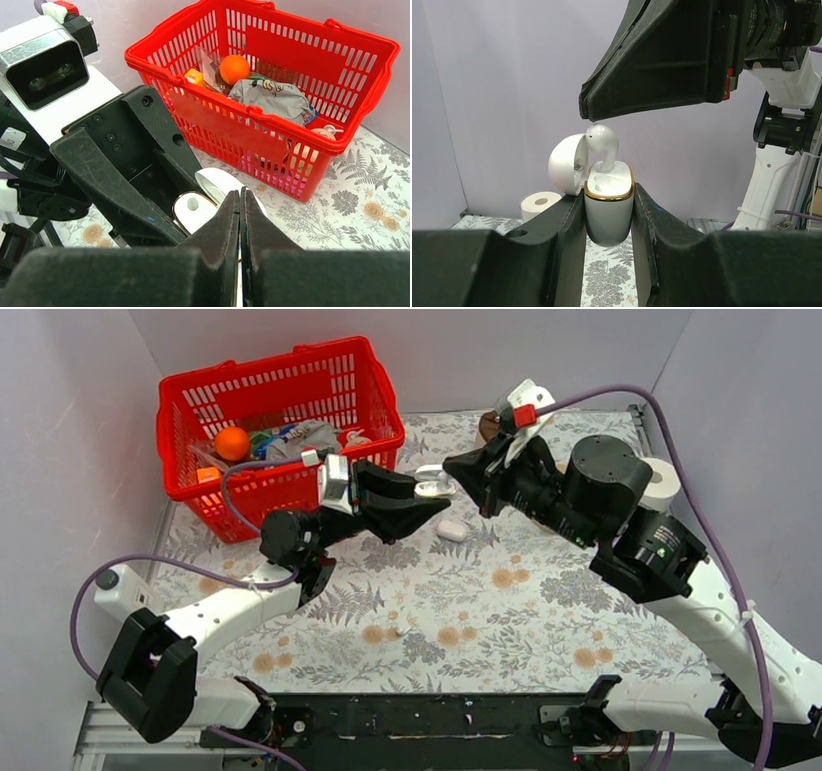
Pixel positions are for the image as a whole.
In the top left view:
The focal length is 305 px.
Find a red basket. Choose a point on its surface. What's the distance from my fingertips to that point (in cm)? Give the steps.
Where the fingertips would meet: pixel (240, 196), depth ≈ 14.9 cm
Red basket: pixel (347, 54), depth ≈ 64.4 cm
Ahead = object depth − fingertip depth = 64.4 − 14.9 = 49.5 cm
Right of the fingertips ≈ 22.4 cm
Down from the fingertips ≈ -24.0 cm
Straight-line distance = √(ahead² + right² + down²) = √(49.5² + 22.4² + (-24.0)²) = 59.4 cm
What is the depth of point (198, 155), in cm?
72.4
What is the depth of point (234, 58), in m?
0.749
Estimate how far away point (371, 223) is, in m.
0.614
